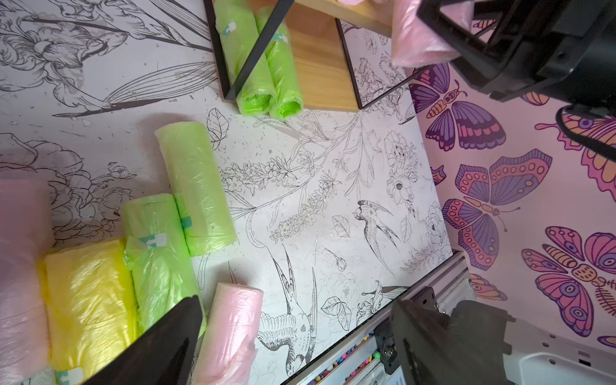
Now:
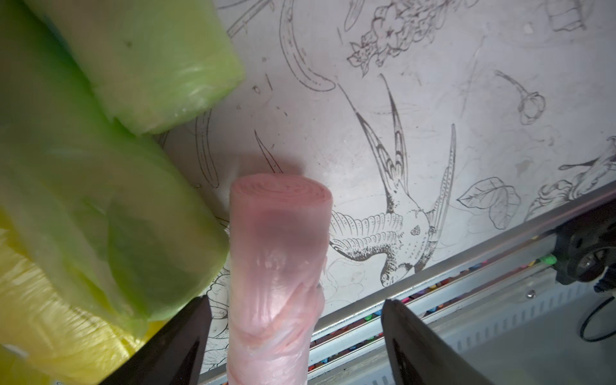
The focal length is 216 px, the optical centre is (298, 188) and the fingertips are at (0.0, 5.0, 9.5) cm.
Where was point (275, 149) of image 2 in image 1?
[235, 271]
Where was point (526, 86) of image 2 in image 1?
[337, 255]
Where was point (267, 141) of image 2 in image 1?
[233, 266]
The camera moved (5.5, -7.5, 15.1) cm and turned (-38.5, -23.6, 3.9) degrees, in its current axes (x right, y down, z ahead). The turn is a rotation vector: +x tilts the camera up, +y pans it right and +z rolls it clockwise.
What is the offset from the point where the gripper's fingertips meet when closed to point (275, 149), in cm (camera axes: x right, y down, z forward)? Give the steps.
Match in image 1: (235, 271)
Lens distortion: small
With the camera's turn undone = (235, 271) rotated by (38.5, 23.6, -3.9) degrees = (330, 119)
Shift in x = 330 - 275 = 55 px
Pixels from centre = 330 - 298 = 32 px
Depth = (focal length × move right - pixels from centre × move ahead) / shift = (216 × 5.5 - 32 × 15.1) / 55 = (1188 - 483.2) / 55 = 704.8 / 55 = 12.8 cm
Right of the camera = (x - centre x) × depth / focal length = (275 - 298) × 12.8 / 216 = -1.4 cm
Down from the camera = (y - centre y) × depth / focal length = (149 - 188) × 12.8 / 216 = -2.3 cm
Offset = (right, down, depth) - fingertips = (-1.4, -2.3, 12.8) - (0.0, 5.0, 9.5) = (-1.4, -7.3, 3.3) cm
If I closed now, would that point be between the fingertips? no
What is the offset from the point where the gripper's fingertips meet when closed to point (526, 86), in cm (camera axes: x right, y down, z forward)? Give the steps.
Match in image 1: (337, 255)
Lens distortion: small
With the camera's turn undone = (337, 255) rotated by (38.5, 23.6, -3.9) degrees = (450, 92)
Shift in x = 450 - 526 = -76 px
Pixels from centre = 450 - 298 = 152 px
Depth = (focal length × move right - pixels from centre × move ahead) / shift = (216 × 5.5 - 152 × 15.1) / (-76) = (1188 - 2295.2) / (-76) = -1107.2 / (-76) = 14.6 cm
Right of the camera ≈ 15.5 cm
Down from the camera ≈ -6.5 cm
Offset = (right, down, depth) - fingertips = (15.5, -6.5, 14.6) - (0.0, 5.0, 9.5) = (15.5, -11.5, 5.1) cm
If I closed now, would that point be between the fingertips? no
